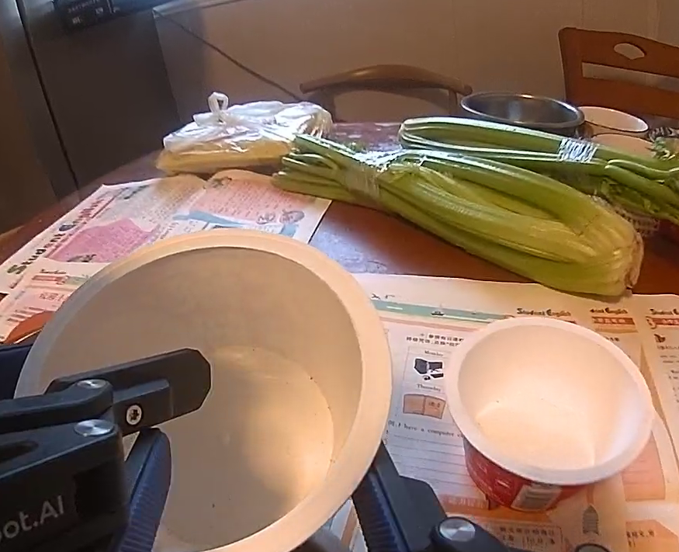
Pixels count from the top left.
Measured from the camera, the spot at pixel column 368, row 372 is 116 millimeters away.
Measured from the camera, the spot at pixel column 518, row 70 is 1227 millimeters away.
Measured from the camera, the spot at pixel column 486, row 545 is 72 millimeters away.
